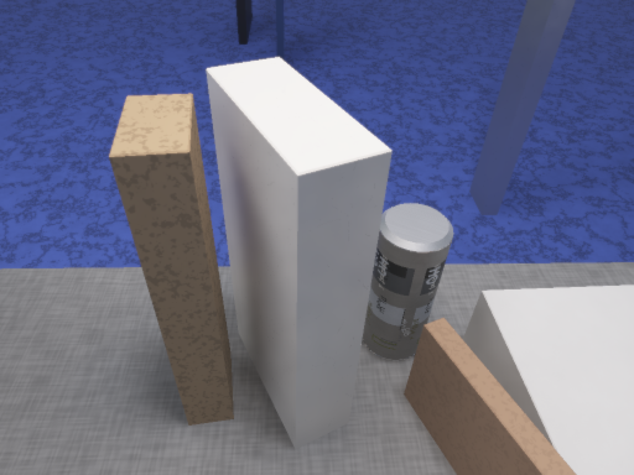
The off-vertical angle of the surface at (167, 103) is 90 deg.
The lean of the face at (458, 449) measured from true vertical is 0 deg.
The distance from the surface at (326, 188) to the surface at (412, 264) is 14.6cm.
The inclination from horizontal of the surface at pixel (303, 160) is 0 deg.
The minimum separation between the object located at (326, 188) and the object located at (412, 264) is 4.8cm.
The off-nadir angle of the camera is 49 deg.
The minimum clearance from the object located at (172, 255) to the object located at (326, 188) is 1.4cm.
